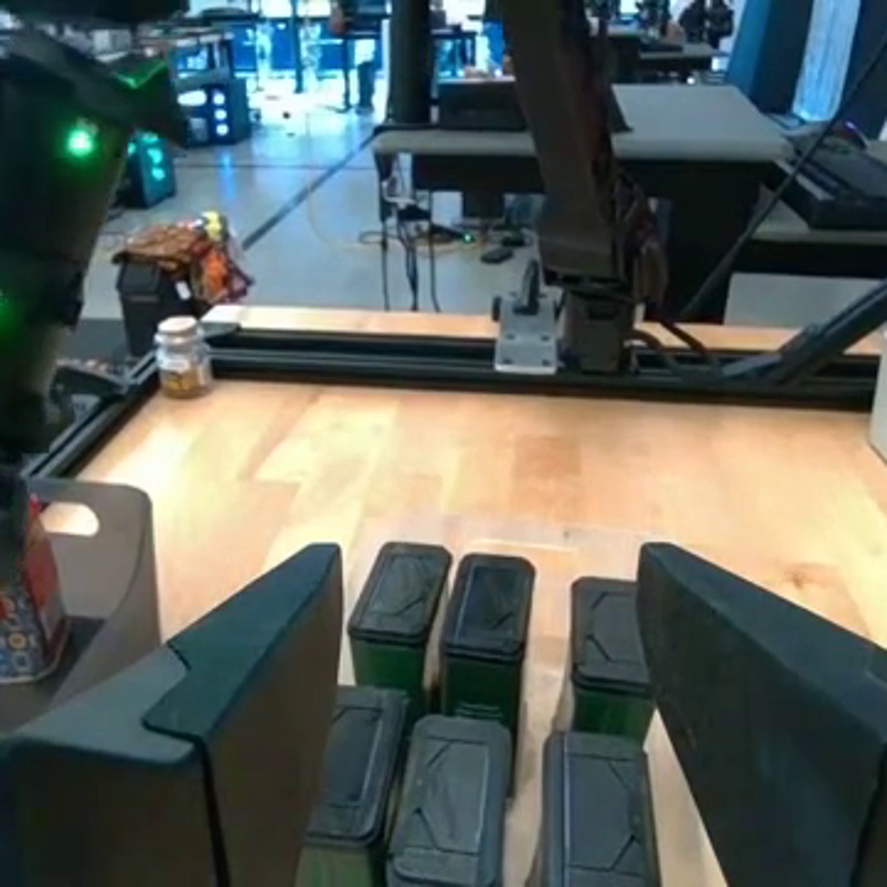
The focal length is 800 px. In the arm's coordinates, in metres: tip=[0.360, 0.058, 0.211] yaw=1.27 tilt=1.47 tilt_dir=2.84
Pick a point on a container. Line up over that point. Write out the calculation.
Container: pixel (444, 848)
Going straight down, the gripper lands: below the image
Error right in the image ≈ -0.003 m
Error up in the image ≈ 0.057 m
Image right, in the arm's axes = (cos(yaw), sin(yaw)) = (cos(1.27), sin(1.27)) = (0.296, 0.955)
Image up, in the arm's axes = (-sin(yaw), cos(yaw)) = (-0.955, 0.296)
Move = error right × image right + error up × image up = -0.003 × (0.296, 0.955) + 0.057 × (-0.955, 0.296) = (-0.055, 0.014) m
Target = tip + move = (0.360, 0.058) + (-0.055, 0.014) = (0.305, 0.072) m
Length of the move = √((-0.055)² + 0.014²) = 0.057 m
Lined up to begin with (within 0.02 m)? 0.057 ≥ 0.02, so no
